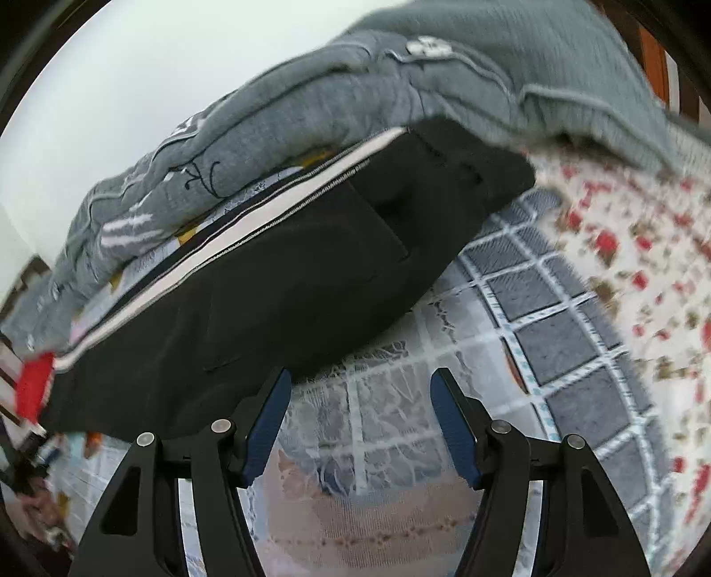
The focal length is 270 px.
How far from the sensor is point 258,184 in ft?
1.186

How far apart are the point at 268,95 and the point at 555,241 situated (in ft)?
1.133

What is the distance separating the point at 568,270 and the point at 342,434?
15.5cm

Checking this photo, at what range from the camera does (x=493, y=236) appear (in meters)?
0.163

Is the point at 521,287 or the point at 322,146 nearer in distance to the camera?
the point at 521,287

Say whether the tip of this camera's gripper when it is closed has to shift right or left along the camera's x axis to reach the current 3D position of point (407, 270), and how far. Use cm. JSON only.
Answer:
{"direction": "right", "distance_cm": 2.2}

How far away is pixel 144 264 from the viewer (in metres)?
0.383

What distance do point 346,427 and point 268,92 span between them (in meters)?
0.363

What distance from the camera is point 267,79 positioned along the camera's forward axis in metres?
0.245

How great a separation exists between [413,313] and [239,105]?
1.112 ft

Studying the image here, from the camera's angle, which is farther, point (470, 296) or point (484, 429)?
point (470, 296)

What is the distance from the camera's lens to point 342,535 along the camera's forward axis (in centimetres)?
8.4

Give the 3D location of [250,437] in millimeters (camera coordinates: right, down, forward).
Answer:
(-32, 39, 69)

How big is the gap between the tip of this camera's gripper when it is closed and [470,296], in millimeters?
73

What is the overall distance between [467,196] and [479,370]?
0.349 ft

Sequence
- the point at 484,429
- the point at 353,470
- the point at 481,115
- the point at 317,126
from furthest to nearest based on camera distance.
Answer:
1. the point at 317,126
2. the point at 481,115
3. the point at 353,470
4. the point at 484,429

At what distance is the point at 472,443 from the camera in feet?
0.214

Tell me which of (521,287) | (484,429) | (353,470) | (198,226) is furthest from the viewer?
(198,226)

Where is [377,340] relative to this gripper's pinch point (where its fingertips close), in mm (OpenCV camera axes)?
(8, -16, 18)

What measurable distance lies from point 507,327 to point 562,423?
56 millimetres

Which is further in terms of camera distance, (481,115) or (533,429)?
(481,115)

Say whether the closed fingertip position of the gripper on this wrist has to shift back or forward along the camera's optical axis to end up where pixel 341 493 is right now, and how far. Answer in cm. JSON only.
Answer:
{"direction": "back", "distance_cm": 3.1}

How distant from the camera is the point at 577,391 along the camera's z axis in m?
0.088

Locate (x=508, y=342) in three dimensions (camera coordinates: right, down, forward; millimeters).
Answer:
(71, 19, 118)

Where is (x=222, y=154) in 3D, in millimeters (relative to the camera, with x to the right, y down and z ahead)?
(-187, -201, 300)

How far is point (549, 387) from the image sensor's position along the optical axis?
0.096 m

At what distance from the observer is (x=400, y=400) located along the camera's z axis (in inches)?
4.75
